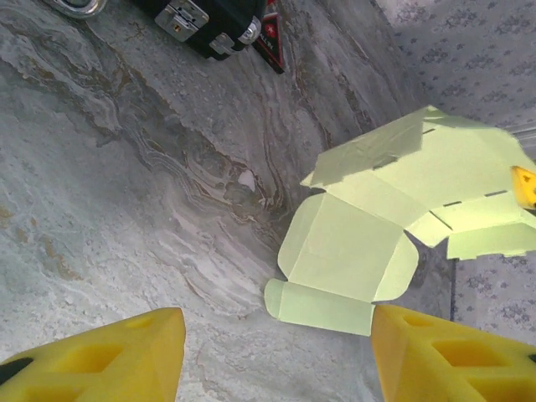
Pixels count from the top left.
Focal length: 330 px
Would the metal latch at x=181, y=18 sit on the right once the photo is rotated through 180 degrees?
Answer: yes
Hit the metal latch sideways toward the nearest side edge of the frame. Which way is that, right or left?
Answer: left
